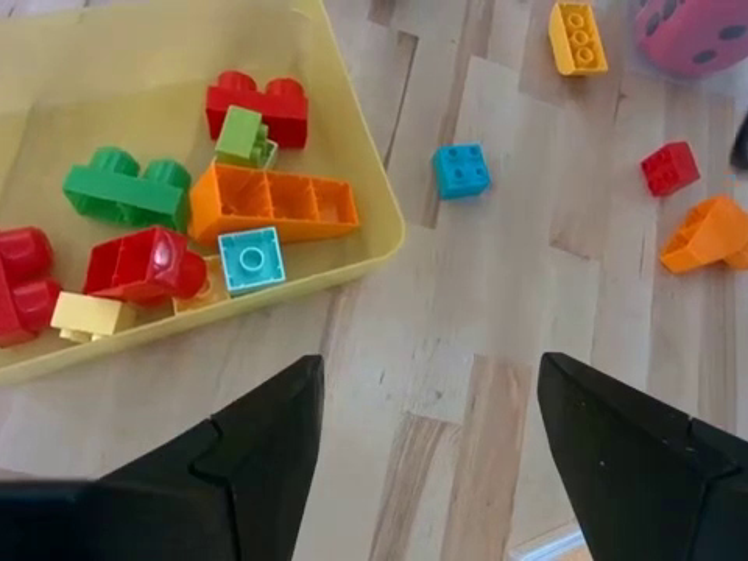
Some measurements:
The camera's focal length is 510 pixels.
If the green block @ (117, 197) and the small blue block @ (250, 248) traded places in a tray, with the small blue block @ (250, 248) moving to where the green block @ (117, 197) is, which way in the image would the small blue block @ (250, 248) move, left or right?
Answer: left
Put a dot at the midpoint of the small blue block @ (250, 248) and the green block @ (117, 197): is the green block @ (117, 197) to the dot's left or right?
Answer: left
